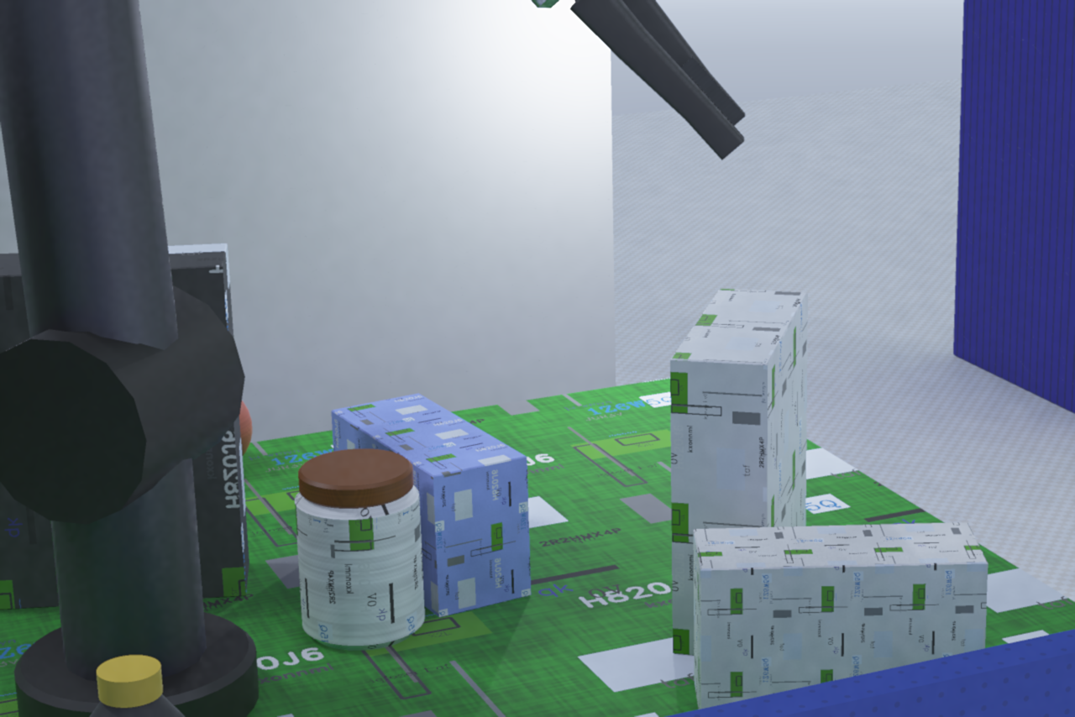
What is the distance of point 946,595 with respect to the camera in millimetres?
1255

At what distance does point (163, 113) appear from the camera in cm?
188.4

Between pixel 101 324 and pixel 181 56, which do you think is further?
pixel 181 56

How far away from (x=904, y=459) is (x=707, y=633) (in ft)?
8.037

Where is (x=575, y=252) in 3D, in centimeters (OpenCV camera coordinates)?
(3.5, -9.7, 206.5)

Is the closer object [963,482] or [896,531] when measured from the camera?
[896,531]

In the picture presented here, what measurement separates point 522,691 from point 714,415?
0.199m

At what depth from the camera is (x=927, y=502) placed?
347.3cm

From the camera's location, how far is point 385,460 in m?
1.403

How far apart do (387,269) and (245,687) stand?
751mm

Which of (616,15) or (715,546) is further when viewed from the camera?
(715,546)

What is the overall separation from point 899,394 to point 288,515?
8.208 feet

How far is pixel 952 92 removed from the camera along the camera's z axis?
6.664 metres

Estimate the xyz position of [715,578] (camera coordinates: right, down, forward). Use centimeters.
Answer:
(9.9, 12.2, 125.2)

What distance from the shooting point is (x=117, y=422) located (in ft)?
3.947

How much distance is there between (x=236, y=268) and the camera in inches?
76.55

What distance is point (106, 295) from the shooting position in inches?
47.72
